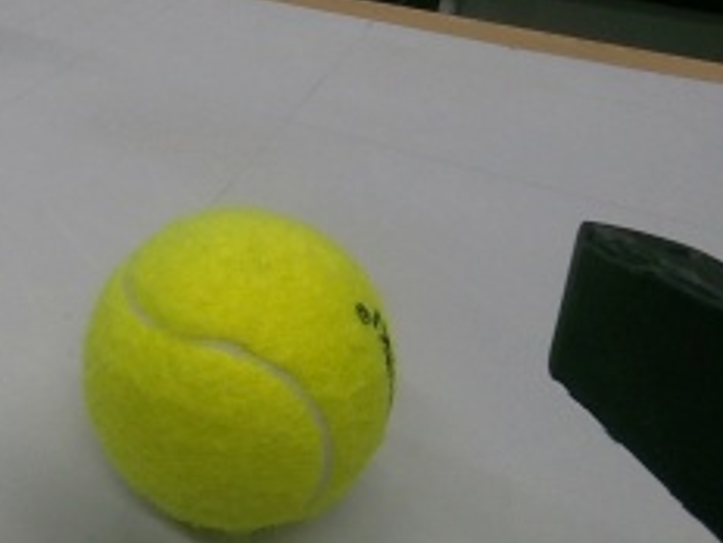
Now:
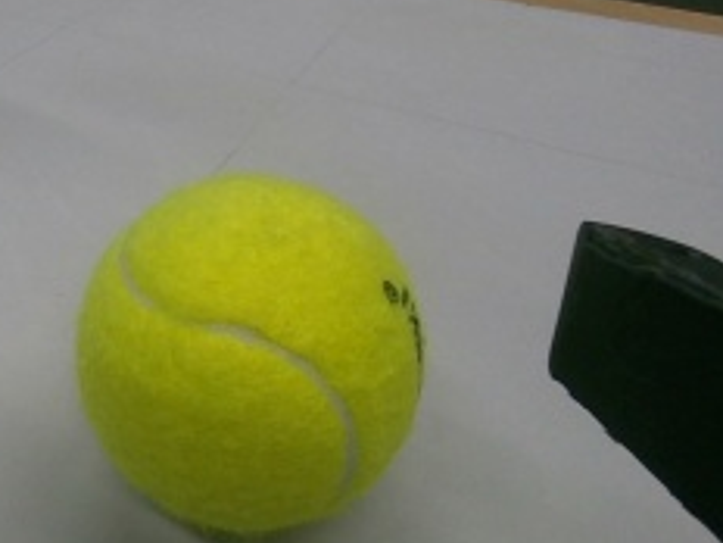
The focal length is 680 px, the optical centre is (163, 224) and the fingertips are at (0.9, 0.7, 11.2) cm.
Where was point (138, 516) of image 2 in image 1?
[136, 515]
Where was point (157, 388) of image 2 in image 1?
[155, 396]
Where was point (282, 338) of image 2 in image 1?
[265, 353]
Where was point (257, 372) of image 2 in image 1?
[243, 382]
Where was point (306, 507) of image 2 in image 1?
[288, 505]
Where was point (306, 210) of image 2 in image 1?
[289, 240]
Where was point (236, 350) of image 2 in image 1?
[225, 363]
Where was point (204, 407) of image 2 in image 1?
[196, 413]
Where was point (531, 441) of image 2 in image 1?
[501, 455]
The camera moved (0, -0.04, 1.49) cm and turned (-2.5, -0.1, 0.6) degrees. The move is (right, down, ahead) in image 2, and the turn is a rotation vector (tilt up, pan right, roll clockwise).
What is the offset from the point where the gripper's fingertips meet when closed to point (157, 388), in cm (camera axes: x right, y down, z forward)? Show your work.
Same point in image 1: (155, 396)
Lens distortion: small
Without the rotation = (155, 396) rotated by (2.5, 0.1, -0.6) degrees = (158, 365)
Disparity in y = 365 - 388 = -23 px
Pixels from centre = 365 - 224 = 141 px
Depth = (focal length * move down - pixels from centre * move ahead) / disparity = (680 * (-0.04) - 141 * 1.49) / (-23) = (-27.2 - 210.09) / (-23) = -237.29 / (-23) = 10.3 cm
Right of the camera = (x - centre x) * depth / focal length = (157 - 163) * 10.3 / 680 = -0.1 cm
Down from the camera = (y - centre y) * depth / focal length = (388 - 224) * 10.3 / 680 = 2.5 cm
From the fingertips = (right, down, depth) - fingertips = (-0.1, 2.5, 10.3) - (0.9, 0.7, 11.2) = (-1.0, 1.8, -0.9) cm
Between the fingers? maybe
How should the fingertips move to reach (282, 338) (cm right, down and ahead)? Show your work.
Same point in image 1: (265, 353)
Lens distortion: small
Without the rotation = (265, 353) rotated by (2.5, 0.1, -0.6) degrees = (267, 321)
Disparity in y = 321 - 338 = -17 px
Pixels from centre = 321 - 224 = 97 px
Depth = (focal length * move down - pixels from centre * move ahead) / disparity = (680 * (-0.04) - 97 * 1.49) / (-17) = (-27.2 - 144.53) / (-17) = -171.73 / (-17) = 10.1 cm
Right of the camera = (x - centre x) * depth / focal length = (282 - 163) * 10.1 / 680 = 1.8 cm
Down from the camera = (y - centre y) * depth / focal length = (338 - 224) * 10.1 / 680 = 1.7 cm
From the fingertips = (right, down, depth) - fingertips = (1.8, 1.7, 10.1) - (0.9, 0.7, 11.2) = (0.9, 1.0, -1.1) cm
Between the fingers? yes
